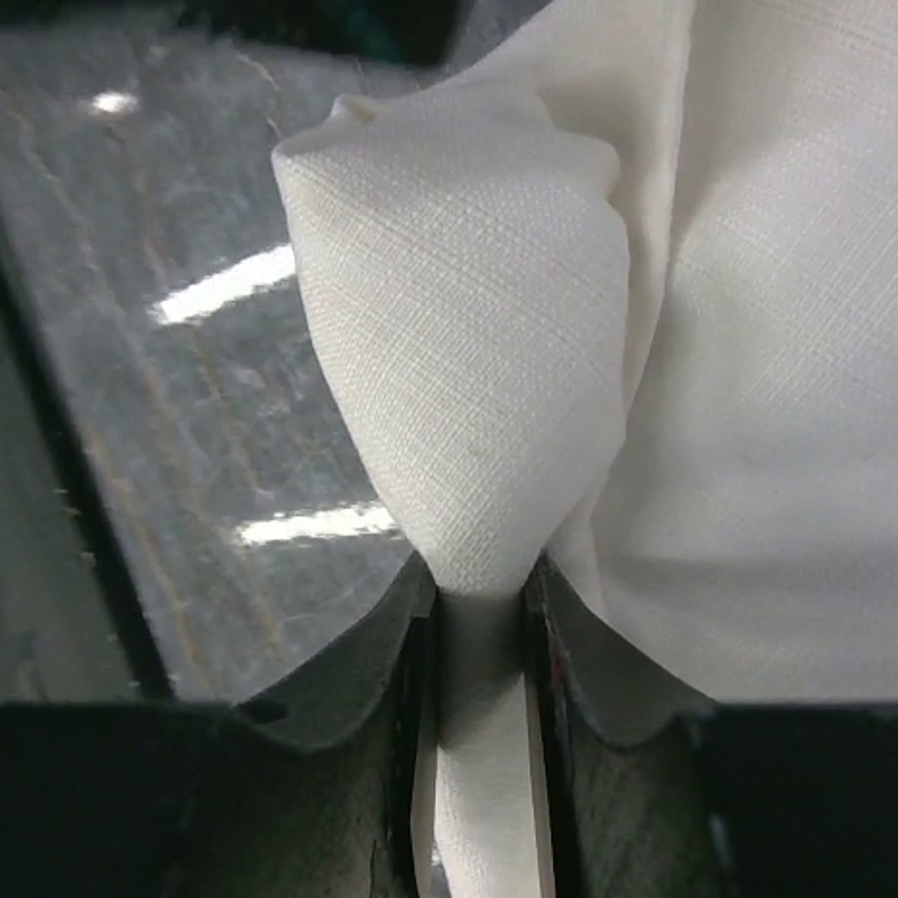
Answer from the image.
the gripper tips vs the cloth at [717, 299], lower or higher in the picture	lower
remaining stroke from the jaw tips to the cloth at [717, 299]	2 centimetres
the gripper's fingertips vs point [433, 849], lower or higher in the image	higher
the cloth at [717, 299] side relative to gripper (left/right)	right
